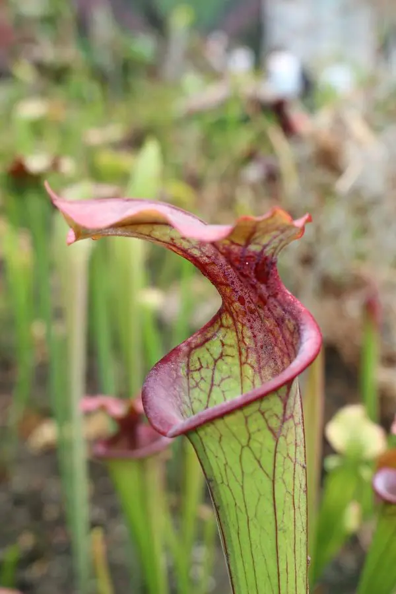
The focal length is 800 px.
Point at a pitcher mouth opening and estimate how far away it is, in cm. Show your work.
Pixel: (183, 425)
Opposite edges: (150, 421), (320, 343)
Size in pixels = √((320 - 150)² + (421 - 343)²) = 187 px
Actual size ≈ 5.0 cm
Depth = focal length × actual size / size in pixels = 800 × 5.0 / 187 = 21.4 cm
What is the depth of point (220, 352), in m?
0.232
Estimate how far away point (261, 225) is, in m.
0.200
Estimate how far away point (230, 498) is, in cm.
22.2
